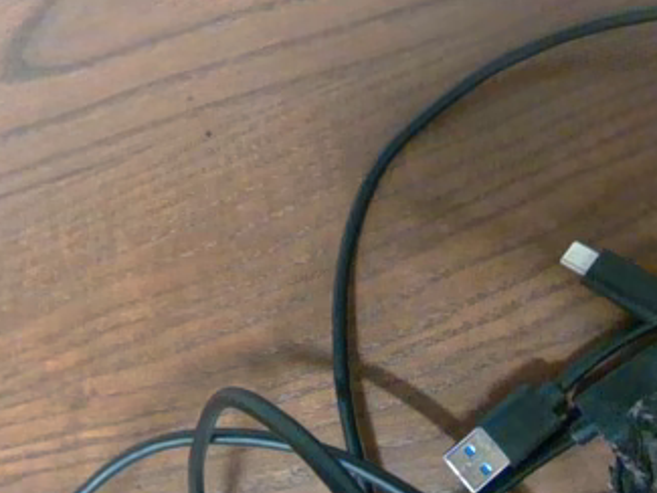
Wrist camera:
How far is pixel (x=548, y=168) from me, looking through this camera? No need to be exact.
196 mm

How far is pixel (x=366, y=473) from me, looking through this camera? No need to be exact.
185 mm

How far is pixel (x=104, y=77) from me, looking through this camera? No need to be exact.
266 mm

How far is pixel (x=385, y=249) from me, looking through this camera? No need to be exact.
208 mm

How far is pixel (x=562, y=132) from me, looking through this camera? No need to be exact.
197 mm

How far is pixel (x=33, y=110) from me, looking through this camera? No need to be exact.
277 mm

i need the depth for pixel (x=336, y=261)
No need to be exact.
212 mm

